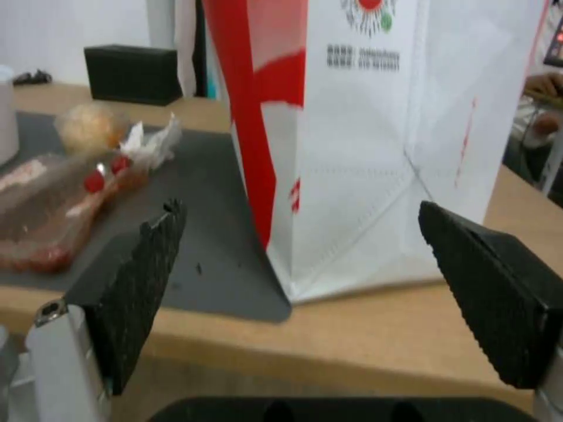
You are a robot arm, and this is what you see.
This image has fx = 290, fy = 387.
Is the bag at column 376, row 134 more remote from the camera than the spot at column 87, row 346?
Yep.
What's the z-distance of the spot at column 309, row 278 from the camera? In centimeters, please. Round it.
25 cm.
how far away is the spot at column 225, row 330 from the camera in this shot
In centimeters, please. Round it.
23 cm.
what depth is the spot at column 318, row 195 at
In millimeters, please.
228 mm.
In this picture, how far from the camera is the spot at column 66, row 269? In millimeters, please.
268 mm.
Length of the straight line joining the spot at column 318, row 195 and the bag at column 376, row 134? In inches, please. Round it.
2 in.
